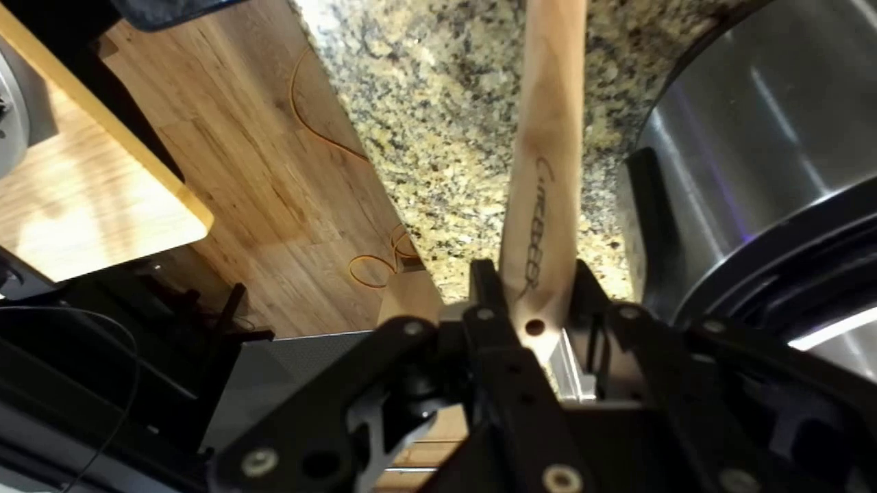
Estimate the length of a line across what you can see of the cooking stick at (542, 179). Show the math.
Physical size: about 2.0 cm
Edge pixels: (511, 177), (580, 182)
Apparent size = sqrt((580 - 511)^2 + (182 - 177)^2) = 69 px
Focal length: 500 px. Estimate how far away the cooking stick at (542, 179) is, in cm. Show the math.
Distance from the camera = focal length * physical size / apparent size = 500 * 2.0 / 69 = 14.5 cm
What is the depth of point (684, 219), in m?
0.255
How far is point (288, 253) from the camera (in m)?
1.950
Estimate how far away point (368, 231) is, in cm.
180.0
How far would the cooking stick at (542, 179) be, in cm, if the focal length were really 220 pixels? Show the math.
Distance from the camera = focal length * physical size / apparent size = 220 * 2.0 / 69 = 6.4 cm
